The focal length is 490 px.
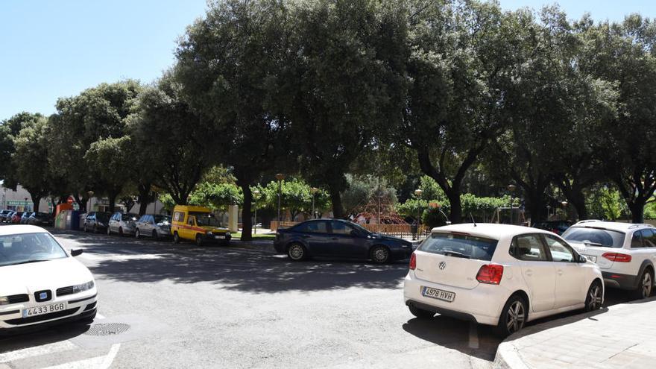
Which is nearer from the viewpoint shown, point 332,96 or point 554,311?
point 554,311

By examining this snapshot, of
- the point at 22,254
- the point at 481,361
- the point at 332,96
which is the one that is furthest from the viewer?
the point at 332,96

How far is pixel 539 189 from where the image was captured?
1231 inches

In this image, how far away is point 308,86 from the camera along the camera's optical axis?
18516 millimetres

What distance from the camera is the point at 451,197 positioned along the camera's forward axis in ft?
79.7

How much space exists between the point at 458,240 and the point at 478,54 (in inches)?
641

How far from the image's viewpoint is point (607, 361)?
5.47 meters

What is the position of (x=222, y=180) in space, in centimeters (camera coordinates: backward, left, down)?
(-5316, 1148, -41)

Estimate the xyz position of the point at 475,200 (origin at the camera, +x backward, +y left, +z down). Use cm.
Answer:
(-4962, -1496, 167)

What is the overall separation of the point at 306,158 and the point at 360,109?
528 centimetres

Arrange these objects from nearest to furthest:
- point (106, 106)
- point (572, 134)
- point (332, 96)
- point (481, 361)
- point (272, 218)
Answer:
point (481, 361)
point (332, 96)
point (572, 134)
point (106, 106)
point (272, 218)

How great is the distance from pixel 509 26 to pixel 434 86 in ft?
21.5

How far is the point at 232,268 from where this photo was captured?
14.5 meters

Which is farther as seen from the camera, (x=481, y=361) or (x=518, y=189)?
(x=518, y=189)

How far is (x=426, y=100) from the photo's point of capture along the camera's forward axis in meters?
18.0

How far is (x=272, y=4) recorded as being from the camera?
19.5 m

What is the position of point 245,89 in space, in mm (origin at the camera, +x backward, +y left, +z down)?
(-19141, 3228, -3740)

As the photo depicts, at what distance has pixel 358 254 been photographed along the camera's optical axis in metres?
16.6

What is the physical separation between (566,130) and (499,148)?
6.22 meters

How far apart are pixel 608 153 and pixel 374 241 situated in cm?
1983

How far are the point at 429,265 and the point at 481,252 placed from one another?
2.64 feet

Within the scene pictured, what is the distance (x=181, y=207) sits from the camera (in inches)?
1034
